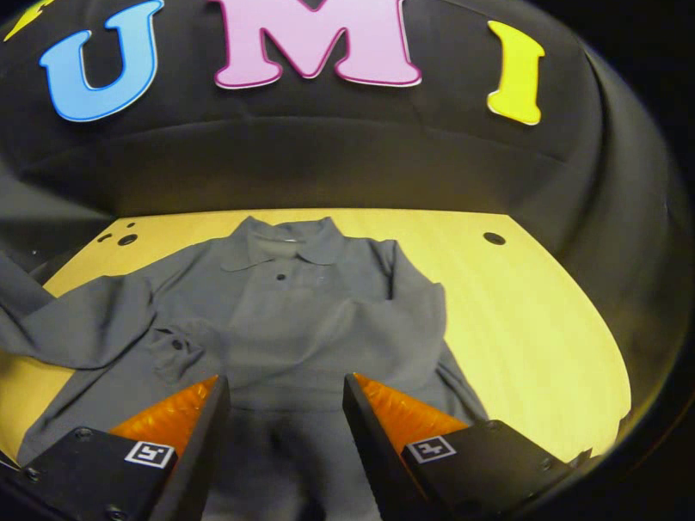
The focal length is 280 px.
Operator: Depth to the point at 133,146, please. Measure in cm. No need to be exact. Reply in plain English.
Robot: The point at 133,146 sits 40 centimeters from the camera.
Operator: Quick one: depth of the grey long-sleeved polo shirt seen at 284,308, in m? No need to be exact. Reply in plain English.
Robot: The depth of the grey long-sleeved polo shirt seen at 284,308 is 0.34 meters.
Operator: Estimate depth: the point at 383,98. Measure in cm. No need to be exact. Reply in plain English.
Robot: Seen from the camera, the point at 383,98 lies at a depth of 42 centimeters.
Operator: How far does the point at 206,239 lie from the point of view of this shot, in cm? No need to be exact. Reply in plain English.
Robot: The range from the camera to the point at 206,239 is 49 centimeters.
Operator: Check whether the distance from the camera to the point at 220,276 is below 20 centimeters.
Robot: Nope.
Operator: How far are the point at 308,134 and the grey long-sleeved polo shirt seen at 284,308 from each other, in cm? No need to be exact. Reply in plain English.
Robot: A string stretched from the point at 308,134 to the grey long-sleeved polo shirt seen at 284,308 would measure 36 centimeters.
